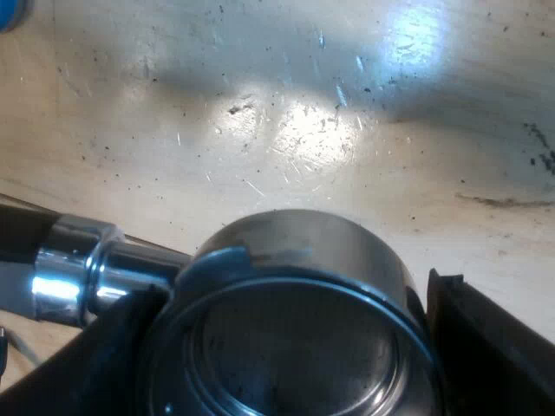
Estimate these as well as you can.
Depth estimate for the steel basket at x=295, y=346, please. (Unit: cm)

12.2 centimeters.

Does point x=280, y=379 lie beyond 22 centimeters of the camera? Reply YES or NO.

NO.

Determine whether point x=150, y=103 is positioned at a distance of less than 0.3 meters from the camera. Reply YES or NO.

YES.

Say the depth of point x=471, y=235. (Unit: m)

0.220 meters.

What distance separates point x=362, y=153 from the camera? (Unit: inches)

8.8 inches.

